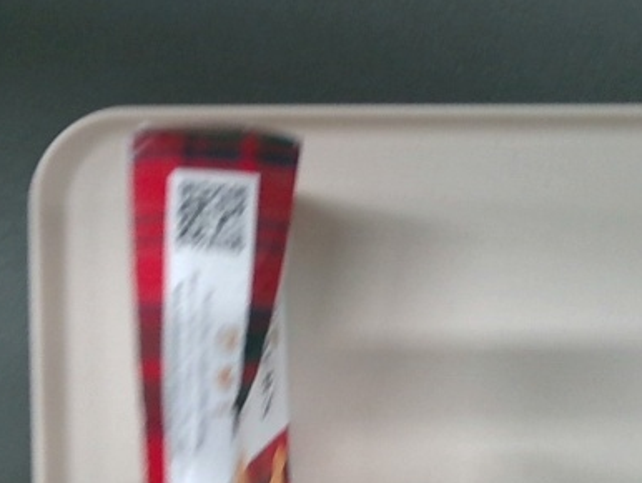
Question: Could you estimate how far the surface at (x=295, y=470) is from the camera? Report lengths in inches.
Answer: approximately 9.7 in

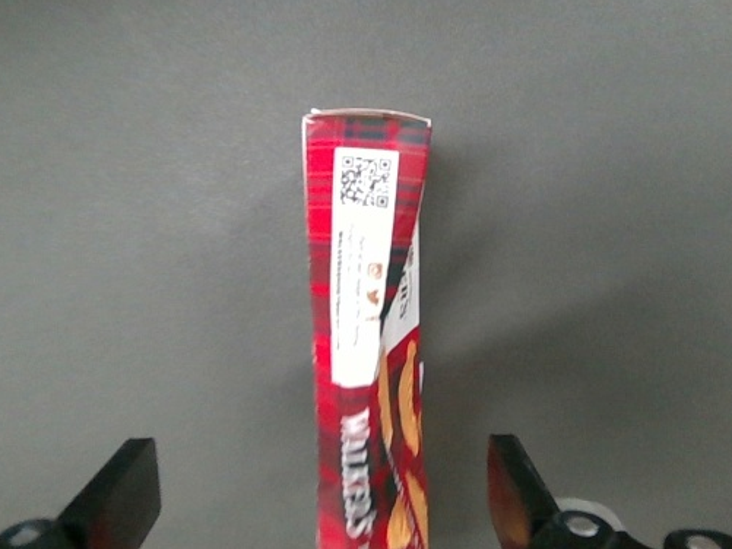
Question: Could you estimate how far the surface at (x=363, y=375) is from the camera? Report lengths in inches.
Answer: approximately 6.9 in

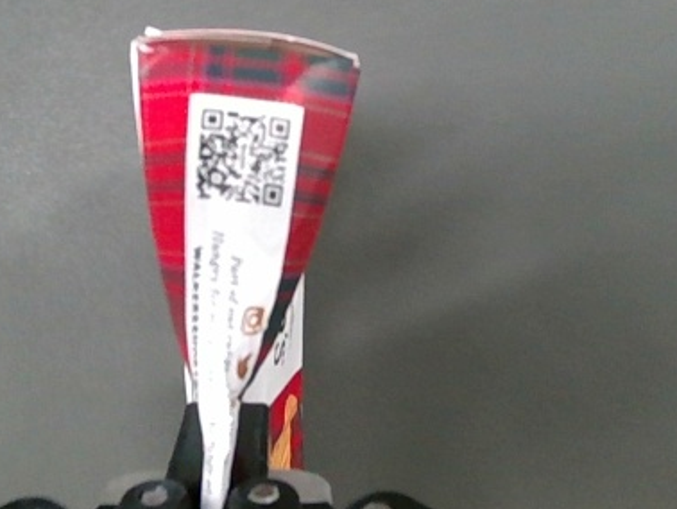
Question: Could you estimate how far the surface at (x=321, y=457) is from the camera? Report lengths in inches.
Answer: approximately 11.8 in

